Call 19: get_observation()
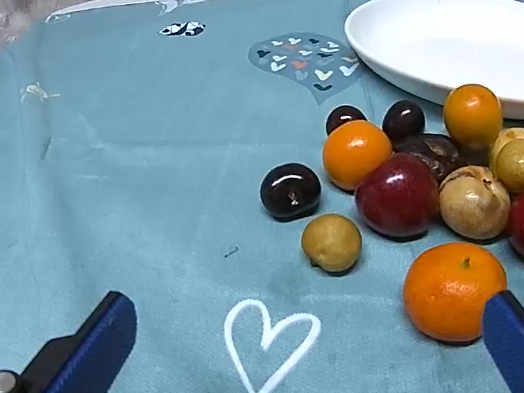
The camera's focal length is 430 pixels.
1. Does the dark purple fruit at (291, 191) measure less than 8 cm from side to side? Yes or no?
yes
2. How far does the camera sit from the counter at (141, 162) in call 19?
approximately 27 cm
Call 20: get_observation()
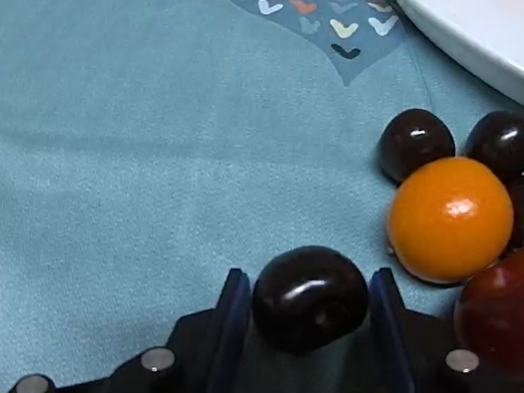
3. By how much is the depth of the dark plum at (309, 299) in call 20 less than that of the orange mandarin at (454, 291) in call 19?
5 cm
